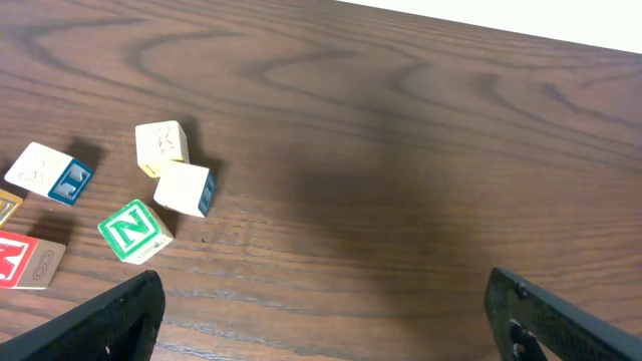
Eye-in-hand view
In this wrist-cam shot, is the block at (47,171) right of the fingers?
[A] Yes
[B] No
B
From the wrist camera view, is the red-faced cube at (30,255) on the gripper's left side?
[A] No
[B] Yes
B
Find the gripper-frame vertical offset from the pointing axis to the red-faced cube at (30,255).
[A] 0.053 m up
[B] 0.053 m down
B
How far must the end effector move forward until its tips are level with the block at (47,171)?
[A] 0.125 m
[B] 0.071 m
A
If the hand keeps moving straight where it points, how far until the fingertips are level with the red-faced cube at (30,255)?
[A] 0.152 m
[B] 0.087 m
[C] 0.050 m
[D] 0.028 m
B
